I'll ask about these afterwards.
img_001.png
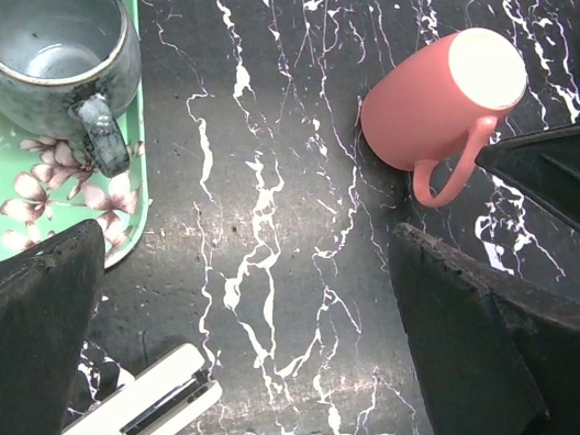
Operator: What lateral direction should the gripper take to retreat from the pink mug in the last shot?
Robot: left
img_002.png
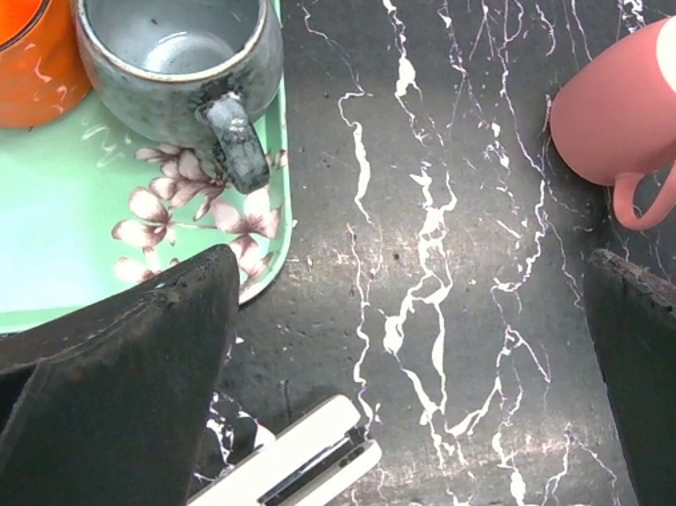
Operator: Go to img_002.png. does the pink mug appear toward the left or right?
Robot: right
